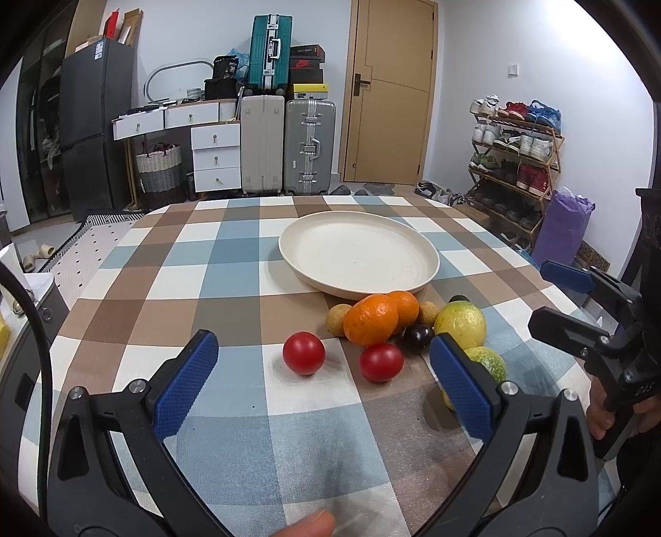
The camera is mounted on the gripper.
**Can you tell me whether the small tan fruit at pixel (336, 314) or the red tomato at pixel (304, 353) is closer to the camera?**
That would be the red tomato.

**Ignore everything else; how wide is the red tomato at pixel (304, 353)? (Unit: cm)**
About 3.6 centimeters, judging by the image.

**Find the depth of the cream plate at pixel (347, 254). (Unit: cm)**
That's 37.4 centimeters.

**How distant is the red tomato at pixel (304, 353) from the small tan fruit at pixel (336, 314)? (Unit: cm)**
The distance is about 6.0 centimeters.

